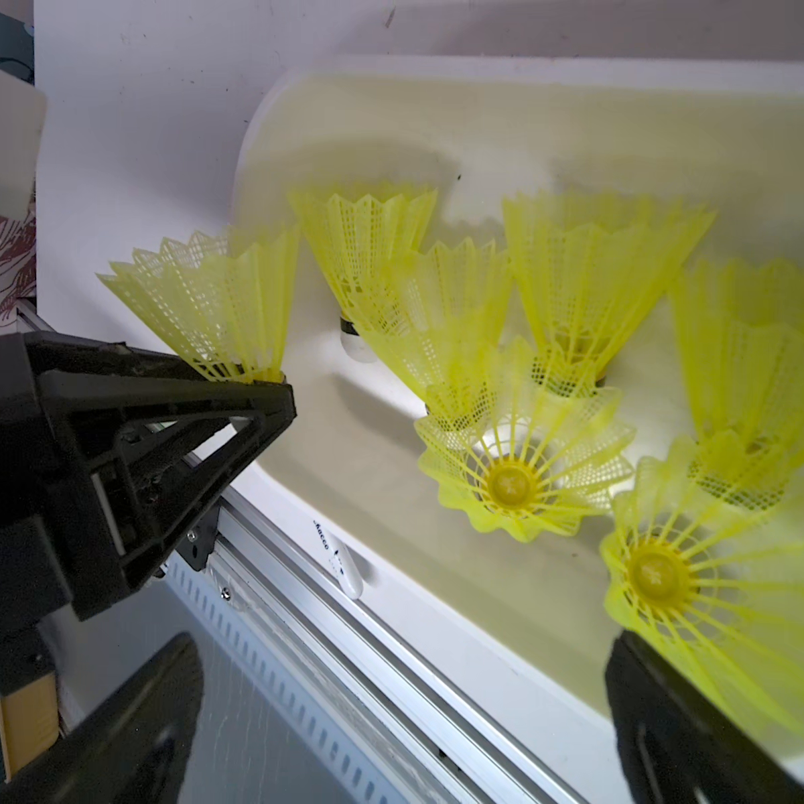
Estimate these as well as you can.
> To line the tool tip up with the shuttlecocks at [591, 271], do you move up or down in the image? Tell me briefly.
That's a move up.
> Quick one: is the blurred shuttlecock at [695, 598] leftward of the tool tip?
no
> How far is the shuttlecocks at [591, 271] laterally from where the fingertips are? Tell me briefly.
6.3 cm to the right or so.
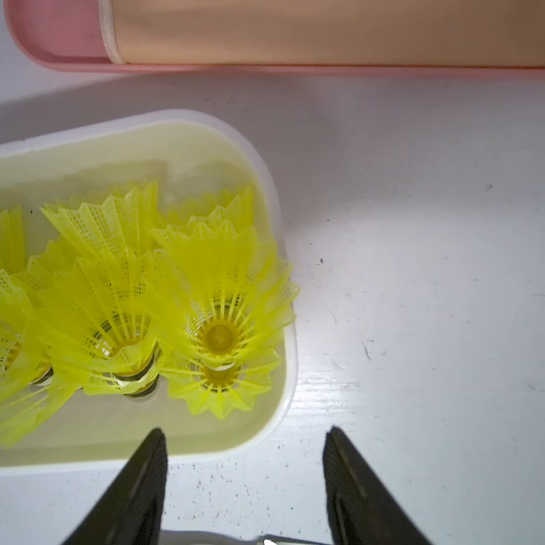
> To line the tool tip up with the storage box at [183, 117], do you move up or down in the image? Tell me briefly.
That's a move up.
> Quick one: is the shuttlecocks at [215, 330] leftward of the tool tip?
yes
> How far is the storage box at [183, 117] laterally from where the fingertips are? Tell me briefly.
2.7 cm to the left or so.
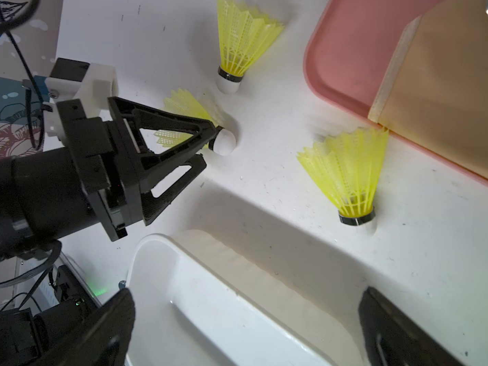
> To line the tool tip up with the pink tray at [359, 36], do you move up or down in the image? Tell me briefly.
That's a move up.
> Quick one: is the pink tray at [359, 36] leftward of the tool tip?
no
